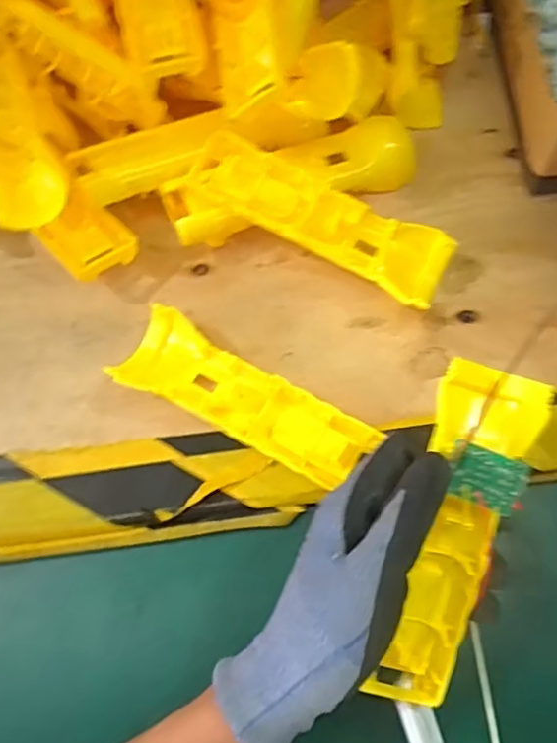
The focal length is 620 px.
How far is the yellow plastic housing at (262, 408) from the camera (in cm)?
36.2
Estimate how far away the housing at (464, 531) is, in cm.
29.1
